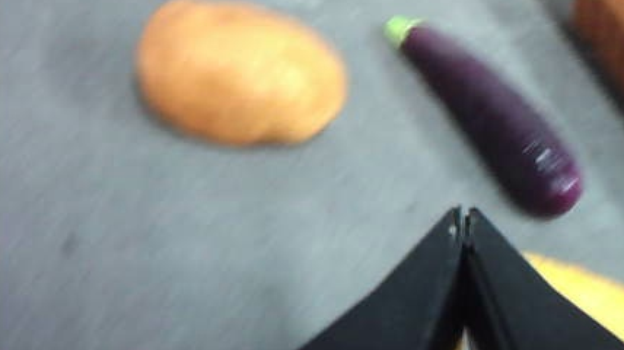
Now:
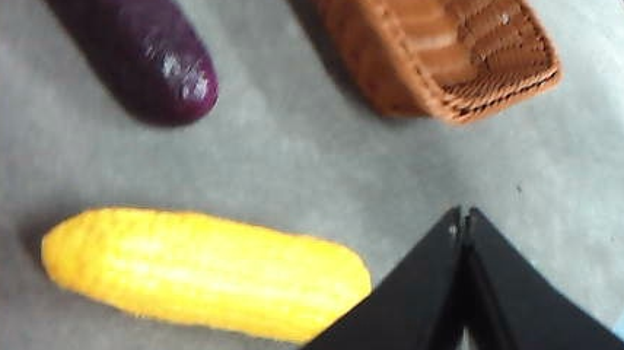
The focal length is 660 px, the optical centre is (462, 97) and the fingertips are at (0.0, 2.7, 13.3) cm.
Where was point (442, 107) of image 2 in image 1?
out of view
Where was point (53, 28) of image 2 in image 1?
[461, 144]
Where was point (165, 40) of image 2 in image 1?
[540, 141]
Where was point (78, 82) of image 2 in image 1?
[477, 182]
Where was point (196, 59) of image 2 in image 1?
[563, 159]
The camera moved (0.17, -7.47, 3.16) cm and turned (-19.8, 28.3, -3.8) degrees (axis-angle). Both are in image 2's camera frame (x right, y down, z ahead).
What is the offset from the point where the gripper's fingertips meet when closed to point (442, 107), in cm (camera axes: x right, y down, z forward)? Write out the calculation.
Match in image 1: out of view, so can't triangulate
Estimated depth ≈ 36.6 cm
Right of the camera = (x − centre x) × depth / focal length = (442 − 462) × 36.6 / 660 = -1.1 cm
Down from the camera = (y − centre y) × depth / focal length = (107 − 97) × 36.6 / 660 = 0.6 cm
Offset = (right, down, depth) − fingertips = (-1.1, 0.6, 36.6) − (0.0, 2.7, 13.3) = (-1.1, -2.1, 23.3) cm
If I closed now, would that point be between the fingertips? no
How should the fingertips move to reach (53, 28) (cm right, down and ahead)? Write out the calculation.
Match in image 1: (461, 144)
Lens distortion: small
With the camera's turn undone = (461, 144) rotated by (19.8, -28.3, 3.8) degrees = (99, -117)
Disparity in y = -117 − 28 = -145 px
Pixels from centre = -117 − 97 = -214 px
Depth = (focal length × move down − pixels from centre × move ahead) / disparity = (660 × (-7.47) − (-214) × 3.16) / (-145) = (-4930.2 − (-676.24)) / (-145) = -4253.96 / (-145) = 29.3 cm
Right of the camera ≈ -18.0 cm
Down from the camera ≈ -3.0 cm
Offset = (right, down, depth) − fingertips = (-18.0, -3.0, 29.3) − (0.0, 2.7, 13.3) = (-18.0, -5.7, 16.0) cm
If I closed now, would that point be between the fingertips? no
